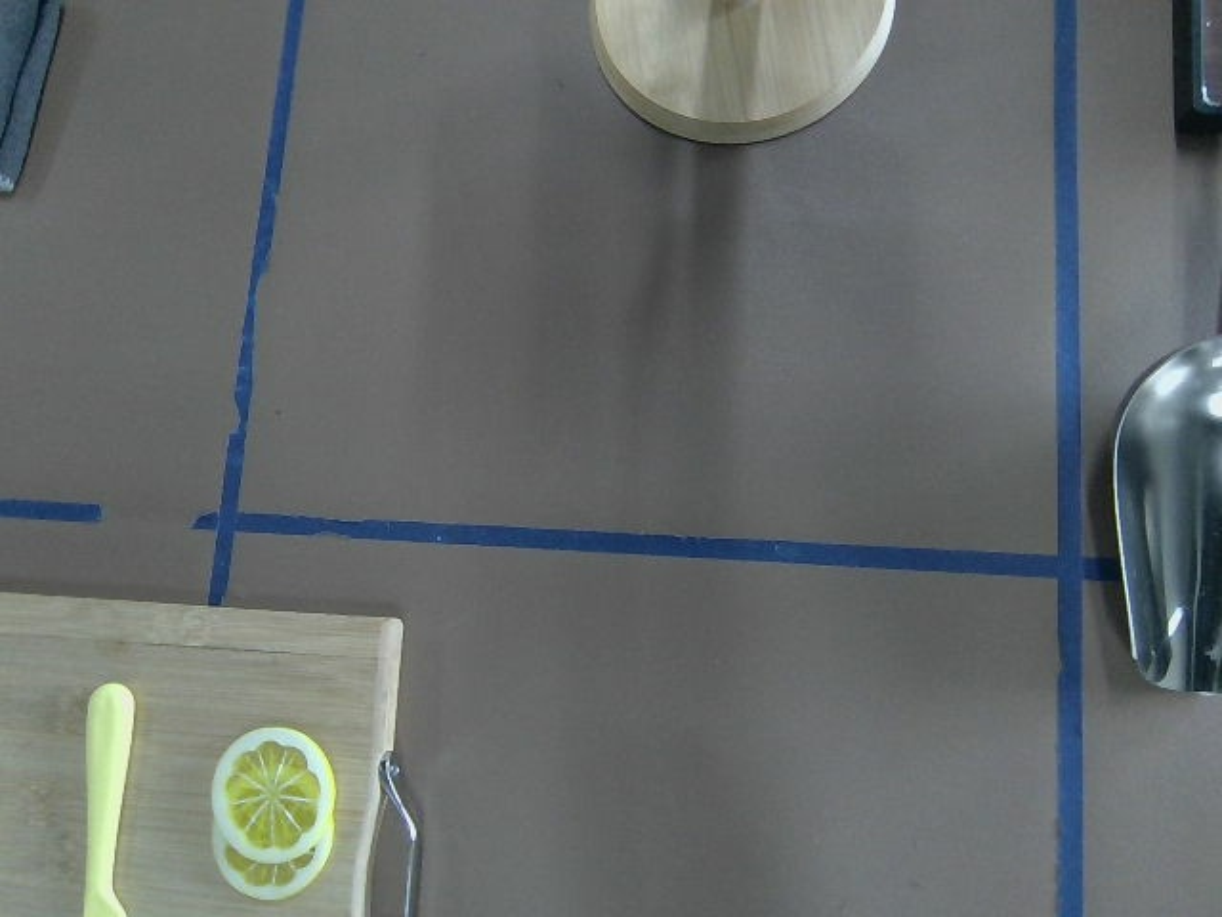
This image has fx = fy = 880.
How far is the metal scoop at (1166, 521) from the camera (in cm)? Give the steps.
Physical size: about 13.7 cm
Edge pixels: (1166, 358), (1166, 688)
Size in the image = 688 - 358 = 330 px
Distance = focal length * physical size / size in the image = 880 * 13.7 / 330 = 36.5 cm
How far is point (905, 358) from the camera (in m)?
0.412
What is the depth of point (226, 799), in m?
0.403
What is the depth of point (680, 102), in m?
0.436
